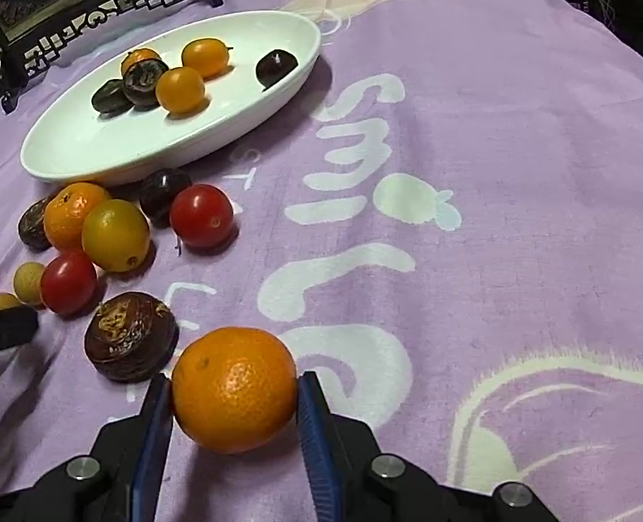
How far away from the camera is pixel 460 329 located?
0.15m

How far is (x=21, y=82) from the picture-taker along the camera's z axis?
1.848 feet

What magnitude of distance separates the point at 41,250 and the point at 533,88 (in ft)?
1.11

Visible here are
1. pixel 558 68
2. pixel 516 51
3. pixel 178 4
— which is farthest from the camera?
pixel 178 4

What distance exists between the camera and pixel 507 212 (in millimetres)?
180

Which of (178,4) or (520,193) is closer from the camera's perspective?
(520,193)

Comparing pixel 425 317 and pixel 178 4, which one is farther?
pixel 178 4

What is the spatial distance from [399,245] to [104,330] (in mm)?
127

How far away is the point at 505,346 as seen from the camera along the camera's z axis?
0.461 ft

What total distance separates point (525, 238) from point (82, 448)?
200mm

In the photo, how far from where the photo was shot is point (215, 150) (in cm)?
26.2

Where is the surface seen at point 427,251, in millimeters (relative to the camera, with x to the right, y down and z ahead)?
(44, -4, 175)

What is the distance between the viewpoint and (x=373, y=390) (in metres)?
0.14

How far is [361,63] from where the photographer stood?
12.05 inches

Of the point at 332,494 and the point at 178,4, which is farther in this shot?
the point at 178,4

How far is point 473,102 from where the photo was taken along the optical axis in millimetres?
242

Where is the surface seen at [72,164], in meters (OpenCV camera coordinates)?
(-0.192, -0.079, 0.293)

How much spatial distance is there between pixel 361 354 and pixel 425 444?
40 millimetres

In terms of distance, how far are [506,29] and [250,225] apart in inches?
10.90

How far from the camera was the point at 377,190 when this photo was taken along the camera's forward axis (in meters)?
0.20

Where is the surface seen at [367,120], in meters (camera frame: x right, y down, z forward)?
(0.030, -0.084, 0.251)

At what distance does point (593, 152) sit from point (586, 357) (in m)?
0.12

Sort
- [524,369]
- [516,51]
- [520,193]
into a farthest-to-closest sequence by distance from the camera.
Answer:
[516,51]
[520,193]
[524,369]
